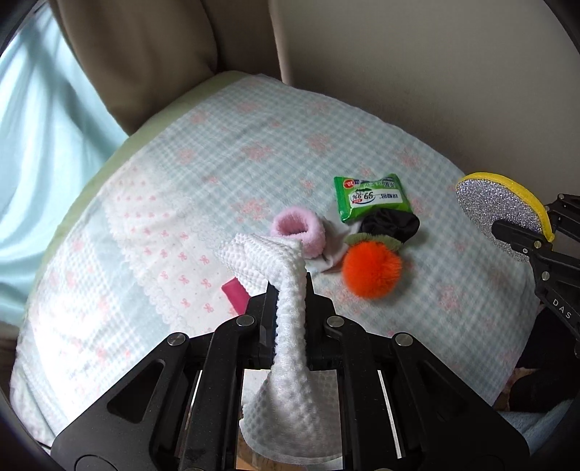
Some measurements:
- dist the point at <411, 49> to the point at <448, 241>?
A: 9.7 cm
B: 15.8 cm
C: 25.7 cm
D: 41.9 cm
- D: 41.9 cm
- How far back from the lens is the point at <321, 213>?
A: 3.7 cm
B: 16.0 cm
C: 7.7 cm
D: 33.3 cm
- D: 33.3 cm
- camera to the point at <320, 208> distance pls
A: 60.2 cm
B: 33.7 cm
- B: 33.7 cm
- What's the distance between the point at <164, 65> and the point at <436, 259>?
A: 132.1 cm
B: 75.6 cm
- B: 75.6 cm
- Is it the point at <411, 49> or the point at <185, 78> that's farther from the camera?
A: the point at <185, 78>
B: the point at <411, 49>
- A: the point at <185, 78>
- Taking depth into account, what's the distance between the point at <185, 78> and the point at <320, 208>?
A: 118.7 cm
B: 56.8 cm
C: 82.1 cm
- B: 56.8 cm
